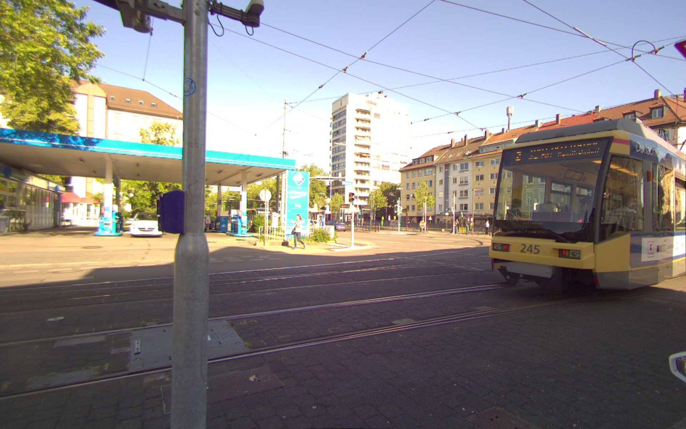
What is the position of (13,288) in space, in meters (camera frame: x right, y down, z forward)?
(-5.98, 1.23, 6.32)

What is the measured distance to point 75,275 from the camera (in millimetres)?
7850

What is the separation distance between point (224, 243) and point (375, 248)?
7.14 metres

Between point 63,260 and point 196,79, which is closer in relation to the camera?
point 196,79

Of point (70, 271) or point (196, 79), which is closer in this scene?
point (196, 79)

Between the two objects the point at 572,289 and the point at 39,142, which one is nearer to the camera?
the point at 572,289

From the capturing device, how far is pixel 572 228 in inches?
228

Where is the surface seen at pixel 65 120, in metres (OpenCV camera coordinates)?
(-34.76, -11.51, 43.68)

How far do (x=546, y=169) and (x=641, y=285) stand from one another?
3.24 meters

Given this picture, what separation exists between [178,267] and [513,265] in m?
8.08

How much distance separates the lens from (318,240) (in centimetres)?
1950

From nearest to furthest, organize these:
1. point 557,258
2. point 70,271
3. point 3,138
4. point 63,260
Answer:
1. point 557,258
2. point 70,271
3. point 63,260
4. point 3,138

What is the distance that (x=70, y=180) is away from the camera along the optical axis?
2017 inches

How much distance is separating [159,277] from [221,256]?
5.18 metres

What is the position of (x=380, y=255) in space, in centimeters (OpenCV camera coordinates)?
(126, 135, 1283)

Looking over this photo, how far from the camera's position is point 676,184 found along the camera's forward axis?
8598 millimetres

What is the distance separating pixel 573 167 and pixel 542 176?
124 centimetres

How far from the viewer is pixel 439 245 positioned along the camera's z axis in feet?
60.7

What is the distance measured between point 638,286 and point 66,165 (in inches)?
1298

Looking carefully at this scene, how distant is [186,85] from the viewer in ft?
5.24

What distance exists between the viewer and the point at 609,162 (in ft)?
29.5

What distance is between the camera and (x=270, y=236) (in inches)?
715

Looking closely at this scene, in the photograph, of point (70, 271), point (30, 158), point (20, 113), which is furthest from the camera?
point (20, 113)
